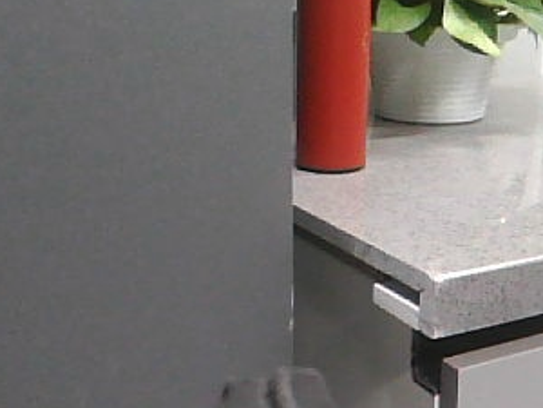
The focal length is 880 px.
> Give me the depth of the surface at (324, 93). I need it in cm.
78.4
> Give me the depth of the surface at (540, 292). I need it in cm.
60.7
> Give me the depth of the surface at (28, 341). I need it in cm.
40.9
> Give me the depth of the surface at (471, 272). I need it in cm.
57.3
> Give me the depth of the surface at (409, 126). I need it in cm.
106.3
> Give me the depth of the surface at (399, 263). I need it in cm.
59.9
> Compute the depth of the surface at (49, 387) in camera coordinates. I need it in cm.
42.0
